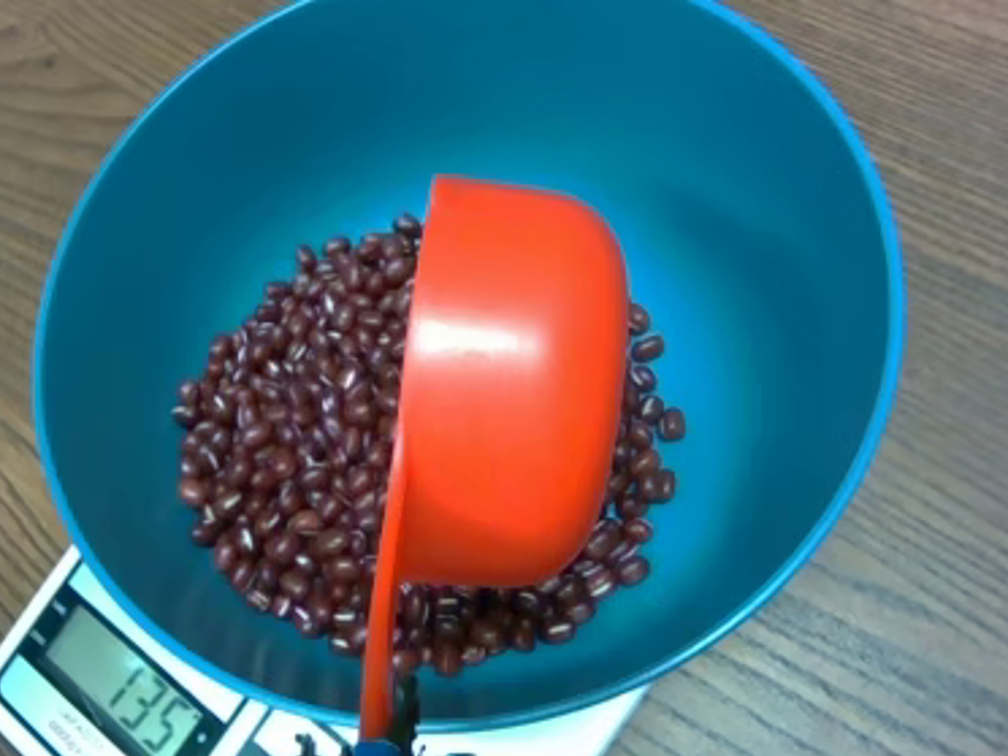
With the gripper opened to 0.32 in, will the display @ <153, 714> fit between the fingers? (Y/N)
N
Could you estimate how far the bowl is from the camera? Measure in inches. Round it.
8
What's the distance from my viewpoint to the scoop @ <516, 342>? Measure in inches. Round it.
5
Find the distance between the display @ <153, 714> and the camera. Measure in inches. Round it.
10
